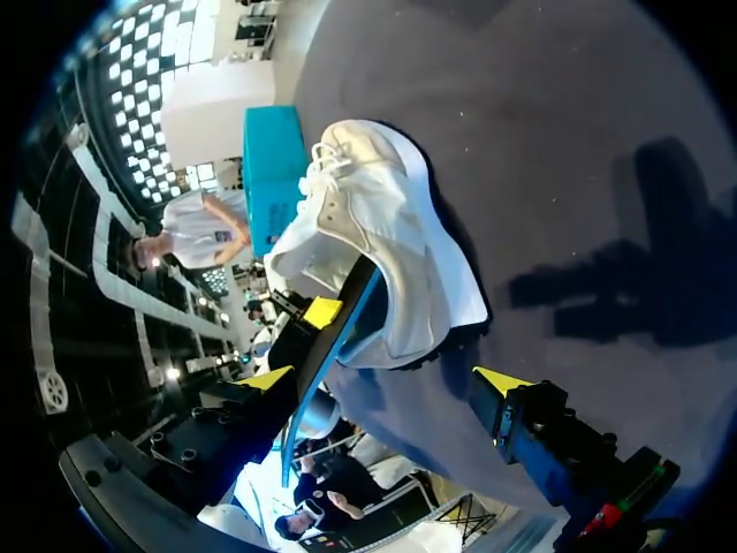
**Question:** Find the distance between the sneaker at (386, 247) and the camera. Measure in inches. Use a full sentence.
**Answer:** In camera coordinates, the sneaker at (386, 247) has a depth of 6.7 inches.

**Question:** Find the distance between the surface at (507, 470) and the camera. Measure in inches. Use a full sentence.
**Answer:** In camera coordinates, the surface at (507, 470) has a depth of 7.8 inches.

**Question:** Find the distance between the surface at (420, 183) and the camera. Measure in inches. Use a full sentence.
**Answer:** In camera coordinates, the surface at (420, 183) has a depth of 8.1 inches.

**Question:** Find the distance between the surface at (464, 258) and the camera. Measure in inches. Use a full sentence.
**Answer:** In camera coordinates, the surface at (464, 258) has a depth of 7.8 inches.

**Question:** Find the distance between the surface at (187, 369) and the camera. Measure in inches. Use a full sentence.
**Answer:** In camera coordinates, the surface at (187, 369) has a depth of 198.7 inches.

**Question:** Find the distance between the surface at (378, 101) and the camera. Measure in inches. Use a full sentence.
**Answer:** In camera coordinates, the surface at (378, 101) has a depth of 9.4 inches.

